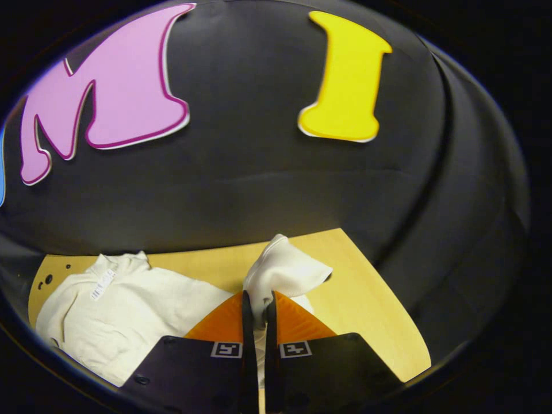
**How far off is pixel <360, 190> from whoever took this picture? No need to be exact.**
Approximately 41 cm.

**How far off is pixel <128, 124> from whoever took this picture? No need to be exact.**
Approximately 16 cm.

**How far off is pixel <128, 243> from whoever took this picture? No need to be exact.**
Approximately 33 cm.

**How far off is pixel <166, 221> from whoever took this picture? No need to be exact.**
Approximately 31 cm.

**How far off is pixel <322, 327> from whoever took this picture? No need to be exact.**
Approximately 8 cm.

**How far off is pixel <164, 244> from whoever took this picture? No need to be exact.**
Approximately 37 cm.

